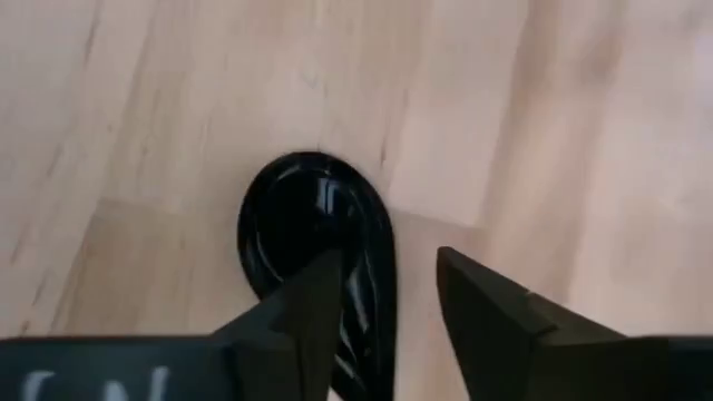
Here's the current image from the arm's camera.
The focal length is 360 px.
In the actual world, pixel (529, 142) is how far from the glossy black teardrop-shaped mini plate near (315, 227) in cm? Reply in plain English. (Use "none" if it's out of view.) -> approx 9.4 cm
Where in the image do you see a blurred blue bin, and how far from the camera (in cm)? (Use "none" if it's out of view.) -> none
